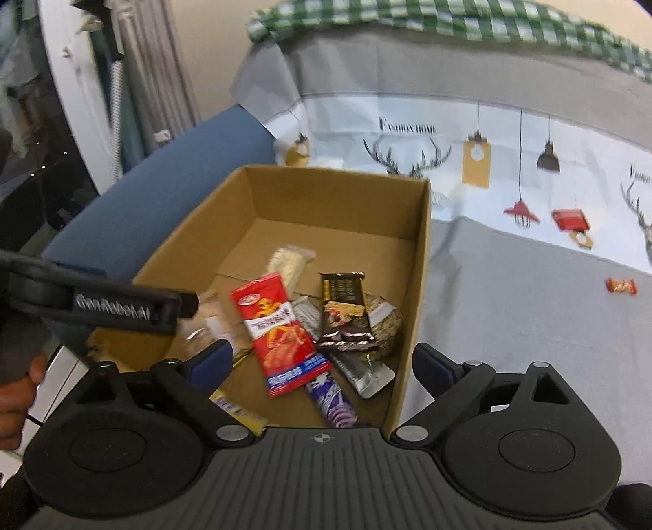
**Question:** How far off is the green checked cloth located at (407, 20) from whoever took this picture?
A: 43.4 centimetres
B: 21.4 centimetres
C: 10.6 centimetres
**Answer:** A: 43.4 centimetres

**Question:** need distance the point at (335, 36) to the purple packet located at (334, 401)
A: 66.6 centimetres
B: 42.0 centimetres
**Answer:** A: 66.6 centimetres

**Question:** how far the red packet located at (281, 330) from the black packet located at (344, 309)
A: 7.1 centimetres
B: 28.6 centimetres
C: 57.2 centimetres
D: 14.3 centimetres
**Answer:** A: 7.1 centimetres

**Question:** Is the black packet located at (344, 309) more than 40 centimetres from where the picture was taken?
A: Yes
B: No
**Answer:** B: No

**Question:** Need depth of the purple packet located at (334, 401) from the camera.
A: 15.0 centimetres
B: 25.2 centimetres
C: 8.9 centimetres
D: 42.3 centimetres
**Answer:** B: 25.2 centimetres

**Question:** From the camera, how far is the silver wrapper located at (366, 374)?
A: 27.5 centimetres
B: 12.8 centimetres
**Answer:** A: 27.5 centimetres

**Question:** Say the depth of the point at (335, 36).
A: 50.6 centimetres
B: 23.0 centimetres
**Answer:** A: 50.6 centimetres

